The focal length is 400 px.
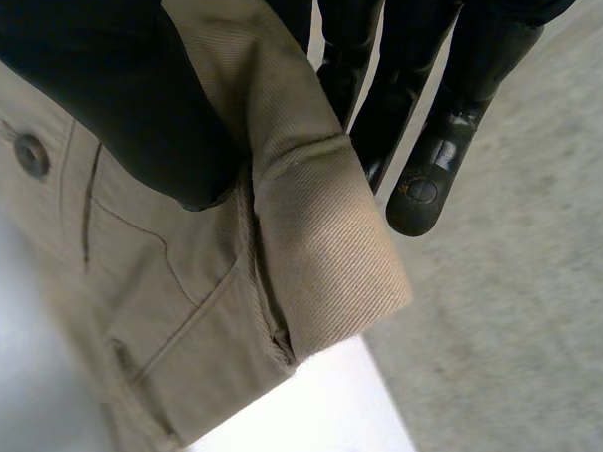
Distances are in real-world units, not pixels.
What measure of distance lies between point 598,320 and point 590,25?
433 mm

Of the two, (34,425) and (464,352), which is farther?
(464,352)

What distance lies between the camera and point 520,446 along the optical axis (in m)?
0.631

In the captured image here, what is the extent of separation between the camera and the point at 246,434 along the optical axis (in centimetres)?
42.3

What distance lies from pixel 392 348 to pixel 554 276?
0.293 metres

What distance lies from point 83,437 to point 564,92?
739mm

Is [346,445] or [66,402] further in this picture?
[346,445]

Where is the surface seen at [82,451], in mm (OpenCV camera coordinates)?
(-167, 172, 293)

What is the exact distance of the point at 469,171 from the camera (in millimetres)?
666

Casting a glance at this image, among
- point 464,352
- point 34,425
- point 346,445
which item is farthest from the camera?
point 464,352

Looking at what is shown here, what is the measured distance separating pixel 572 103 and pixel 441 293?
356 mm

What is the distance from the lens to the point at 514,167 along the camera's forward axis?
633 mm

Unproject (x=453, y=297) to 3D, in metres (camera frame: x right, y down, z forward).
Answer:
(0.261, 0.123, 0.680)

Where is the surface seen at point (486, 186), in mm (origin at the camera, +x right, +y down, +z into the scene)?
(305, -66, 654)

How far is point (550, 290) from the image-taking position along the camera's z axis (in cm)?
60.9

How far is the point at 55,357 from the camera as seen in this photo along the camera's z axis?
1.014 ft

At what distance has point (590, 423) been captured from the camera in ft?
1.924

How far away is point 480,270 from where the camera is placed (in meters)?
0.659

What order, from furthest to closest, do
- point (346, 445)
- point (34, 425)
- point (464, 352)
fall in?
point (464, 352) > point (346, 445) > point (34, 425)

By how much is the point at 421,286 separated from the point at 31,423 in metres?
0.595

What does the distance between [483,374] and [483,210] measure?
0.898 feet

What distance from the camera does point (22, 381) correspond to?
0.284 metres

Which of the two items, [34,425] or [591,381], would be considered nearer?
[34,425]
